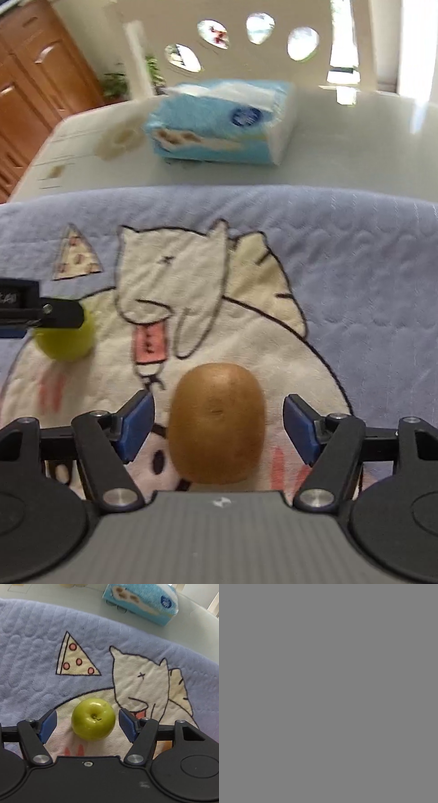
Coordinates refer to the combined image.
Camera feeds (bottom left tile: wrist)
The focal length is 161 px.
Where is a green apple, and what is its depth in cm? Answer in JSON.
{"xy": [93, 719], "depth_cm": 14.4}
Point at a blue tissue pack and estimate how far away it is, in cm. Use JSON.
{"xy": [141, 594], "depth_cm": 23.4}
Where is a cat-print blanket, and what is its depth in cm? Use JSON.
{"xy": [1, 661], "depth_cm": 17.5}
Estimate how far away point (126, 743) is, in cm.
17.9
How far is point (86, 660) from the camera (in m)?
0.198
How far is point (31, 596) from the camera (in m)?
0.248
